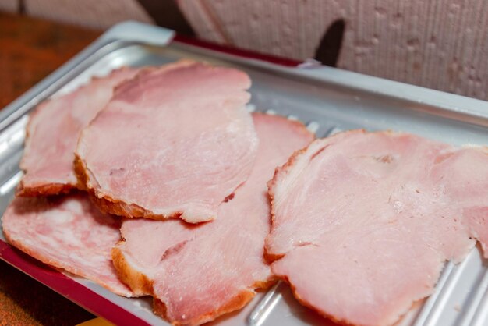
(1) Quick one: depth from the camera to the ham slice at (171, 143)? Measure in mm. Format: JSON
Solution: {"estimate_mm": 485}
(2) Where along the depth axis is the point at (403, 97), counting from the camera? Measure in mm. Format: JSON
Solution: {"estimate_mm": 500}
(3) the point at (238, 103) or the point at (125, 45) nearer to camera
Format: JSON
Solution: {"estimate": "point at (238, 103)"}
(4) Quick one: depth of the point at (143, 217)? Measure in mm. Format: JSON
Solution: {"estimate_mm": 462}
